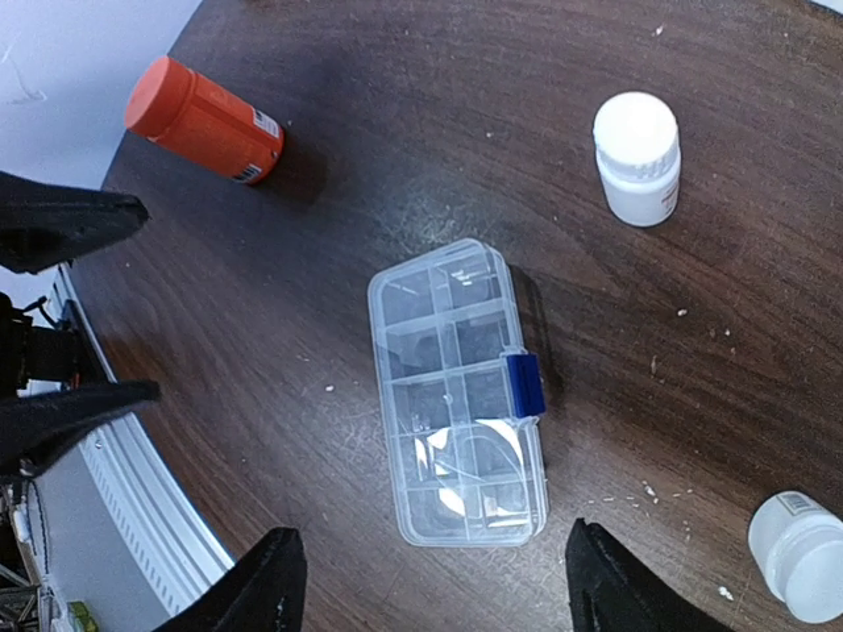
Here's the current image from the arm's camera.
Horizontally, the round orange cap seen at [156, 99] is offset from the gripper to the left.
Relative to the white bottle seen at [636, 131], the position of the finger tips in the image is lower.
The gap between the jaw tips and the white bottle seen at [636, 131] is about 13.8cm.
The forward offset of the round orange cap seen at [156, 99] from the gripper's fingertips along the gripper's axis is 17.2cm.
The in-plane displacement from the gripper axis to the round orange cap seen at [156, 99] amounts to 15.8cm to the left and 11.7cm up.
